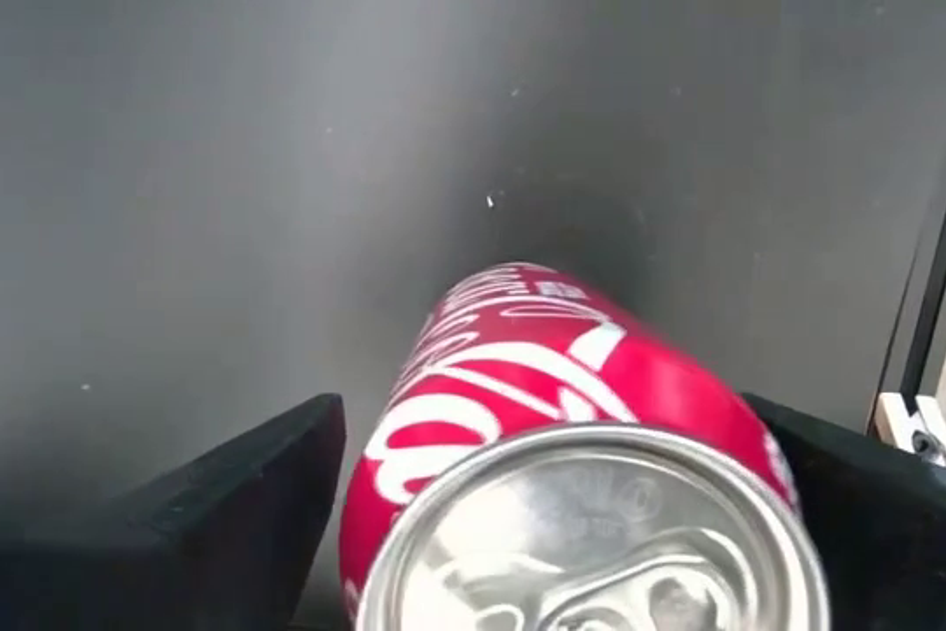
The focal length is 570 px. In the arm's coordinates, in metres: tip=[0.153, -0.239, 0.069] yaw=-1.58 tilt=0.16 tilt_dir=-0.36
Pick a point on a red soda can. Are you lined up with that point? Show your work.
Red soda can: at (545, 516)
Where the gripper would land: (530, 421)
Error right in the picture ≈ -0.005 m, ignoring height (the point only appears right of the landing spot because of the viewpoint)
Error up in the picture ≈ 0.007 m, ignoring height (the point only appears below the landing spot because of the viewpoint)
Picture right, in the arm's axes = (cos(yaw), sin(yaw)) = (cos(-1.58), sin(-1.58)) = (-0.009, -1.000)
Picture up, in the arm's axes = (-sin(yaw), cos(yaw)) = (1.000, -0.009)
Move = error right × picture right + error up × picture up = -0.005 × (-0.009, -1.000) + 0.007 × (1.000, -0.009) = (0.007, 0.005) m
Target = tip + move = (0.153, -0.239) + (0.007, 0.005) = (0.160, -0.234) m
Distance to move = √(0.007² + 0.005²) = 0.009 m
Lined up (within 0.02 m)? 0.009 < 0.02, so yes
